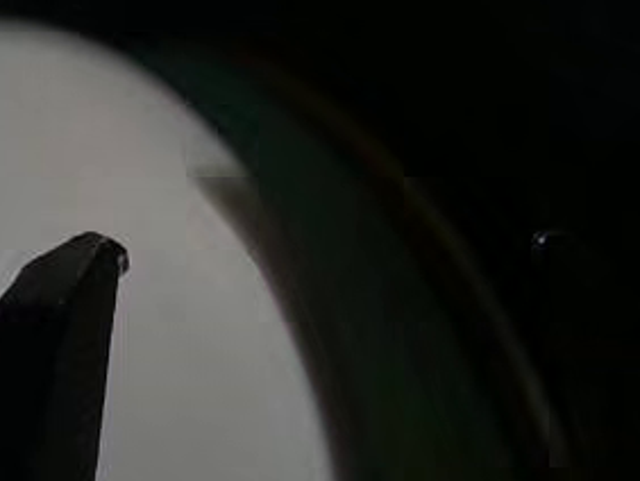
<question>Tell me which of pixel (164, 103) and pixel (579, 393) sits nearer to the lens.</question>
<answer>pixel (579, 393)</answer>
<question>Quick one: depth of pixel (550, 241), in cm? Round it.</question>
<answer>10</answer>
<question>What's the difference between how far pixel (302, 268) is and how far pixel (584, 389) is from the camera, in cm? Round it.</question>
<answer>2</answer>
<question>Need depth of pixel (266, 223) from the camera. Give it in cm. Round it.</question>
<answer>11</answer>
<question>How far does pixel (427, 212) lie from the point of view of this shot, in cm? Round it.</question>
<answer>12</answer>
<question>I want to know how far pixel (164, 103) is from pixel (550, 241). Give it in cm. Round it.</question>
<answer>6</answer>
